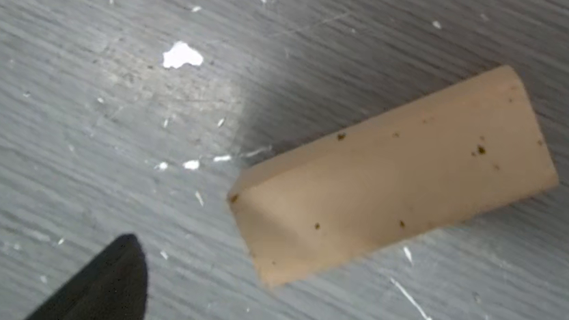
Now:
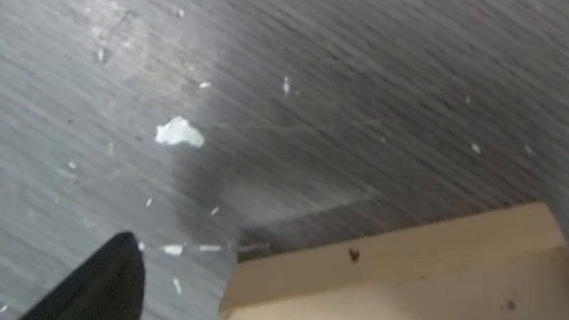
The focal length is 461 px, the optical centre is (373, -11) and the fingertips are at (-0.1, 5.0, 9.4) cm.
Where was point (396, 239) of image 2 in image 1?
[377, 119]
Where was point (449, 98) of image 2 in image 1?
out of view
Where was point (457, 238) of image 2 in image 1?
[427, 102]
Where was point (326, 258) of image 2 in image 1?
[317, 144]
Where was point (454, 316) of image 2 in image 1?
[431, 169]
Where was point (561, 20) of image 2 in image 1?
out of view
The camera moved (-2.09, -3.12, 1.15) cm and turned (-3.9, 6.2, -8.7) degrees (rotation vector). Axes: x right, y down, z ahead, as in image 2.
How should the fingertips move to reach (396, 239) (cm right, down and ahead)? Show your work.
Match in image 1: (377, 119)
Lens distortion: small
Corrected for the turn = (377, 119) rotated by (3.9, -6.2, 8.7) degrees = (310, 82)
Shift in y = 82 − 239 = -157 px
Pixels from centre = 82 − (-11) = 93 px
Depth = (focal length × move down − pixels from centre × move ahead) / shift = (461 × (-3.12) − 93 × 1.15) / (-157) = (-1438.32 − 106.95) / (-157) = -1545.27 / (-157) = 9.8 cm
Right of the camera ≈ 0.5 cm
Down from the camera ≈ 5.0 cm
From the fingertips = (right, down, depth) − fingertips = (0.5, 5.0, 9.8) − (-0.1, 5.0, 9.4) = (0.6, 0.0, 0.4) cm
Would closing now pinch that exact spot? yes
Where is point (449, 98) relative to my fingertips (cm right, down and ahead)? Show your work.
Match in image 1: out of view, so can't triangulate
Depth ≈ 10.1 cm
Right of the camera ≈ 1.7 cm
Down from the camera ≈ 2.2 cm
From the fingertips = (right, down, depth) − fingertips = (1.7, 2.2, 10.1) − (-0.1, 5.0, 9.4) = (1.8, -2.8, 0.7) cm
Would closing now pinch that exact spot? no
